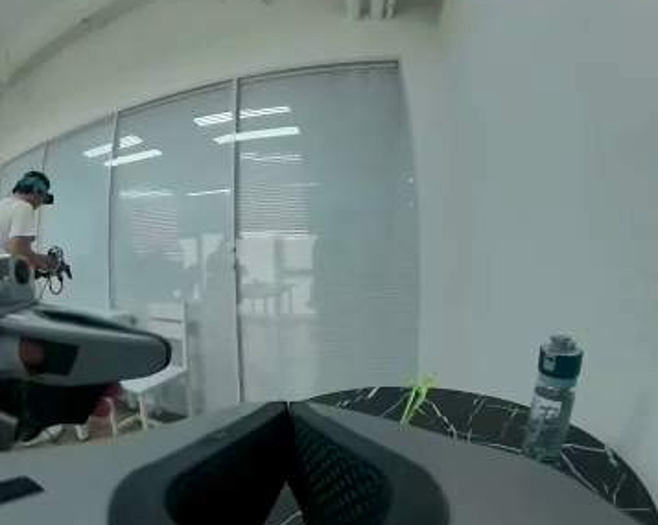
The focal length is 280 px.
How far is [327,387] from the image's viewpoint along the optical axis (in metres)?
1.626

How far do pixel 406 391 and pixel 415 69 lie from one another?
1783 millimetres

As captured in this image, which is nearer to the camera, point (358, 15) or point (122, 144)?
point (358, 15)

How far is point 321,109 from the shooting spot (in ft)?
5.361

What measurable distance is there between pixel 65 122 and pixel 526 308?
3.719m

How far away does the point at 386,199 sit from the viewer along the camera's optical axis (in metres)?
1.595

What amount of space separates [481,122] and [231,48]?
5.746 feet

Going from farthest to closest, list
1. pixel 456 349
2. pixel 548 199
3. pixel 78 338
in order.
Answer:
pixel 456 349 → pixel 548 199 → pixel 78 338

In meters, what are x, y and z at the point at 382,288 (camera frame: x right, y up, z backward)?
(0.309, -0.148, -1.596)

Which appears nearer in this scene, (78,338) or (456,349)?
(78,338)

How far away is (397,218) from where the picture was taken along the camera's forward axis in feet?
5.212

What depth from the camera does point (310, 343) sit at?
5.368 ft

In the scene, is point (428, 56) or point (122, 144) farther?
point (122, 144)

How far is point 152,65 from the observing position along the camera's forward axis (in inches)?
68.03

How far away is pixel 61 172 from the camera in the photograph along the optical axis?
1.864m

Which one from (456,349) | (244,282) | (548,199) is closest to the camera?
(548,199)

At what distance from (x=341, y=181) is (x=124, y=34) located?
8.534 ft

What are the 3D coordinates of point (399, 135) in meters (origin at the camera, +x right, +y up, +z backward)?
(0.432, 0.761, -1.588)

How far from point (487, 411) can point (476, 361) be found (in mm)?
702

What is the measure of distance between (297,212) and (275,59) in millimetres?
1096

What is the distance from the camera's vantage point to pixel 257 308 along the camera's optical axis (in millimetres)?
1670

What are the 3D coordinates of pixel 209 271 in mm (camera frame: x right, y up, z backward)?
(-779, -60, -1700)

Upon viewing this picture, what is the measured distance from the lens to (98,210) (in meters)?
1.803
